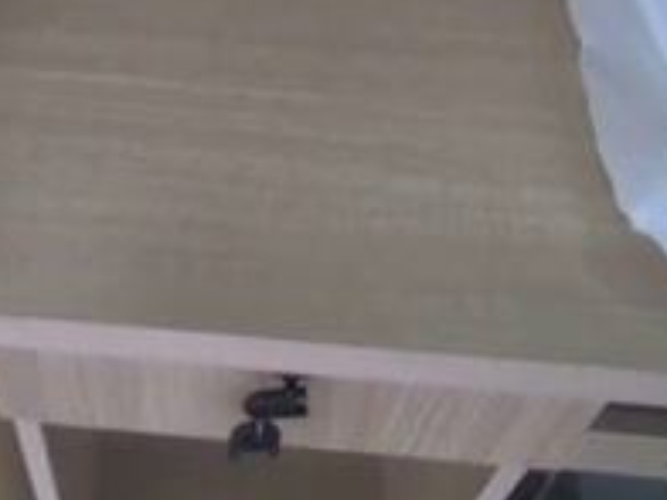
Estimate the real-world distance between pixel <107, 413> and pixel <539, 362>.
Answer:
In the real scene, pixel <107, 413> and pixel <539, 362> are separated by 209 mm, point to point.
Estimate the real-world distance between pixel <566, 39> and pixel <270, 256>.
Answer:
In the real scene, pixel <566, 39> and pixel <270, 256> are separated by 192 mm, point to point.
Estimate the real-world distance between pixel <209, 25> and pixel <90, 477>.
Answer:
In the real scene, pixel <209, 25> and pixel <90, 477> are separated by 509 mm, point to point.
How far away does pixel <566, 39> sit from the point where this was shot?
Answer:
From the look of it, pixel <566, 39> is 559 mm from the camera.
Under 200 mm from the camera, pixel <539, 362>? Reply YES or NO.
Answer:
NO.
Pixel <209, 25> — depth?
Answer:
From the lens, pixel <209, 25> is about 533 mm away.
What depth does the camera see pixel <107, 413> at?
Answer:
The range from the camera to pixel <107, 413> is 544 mm.
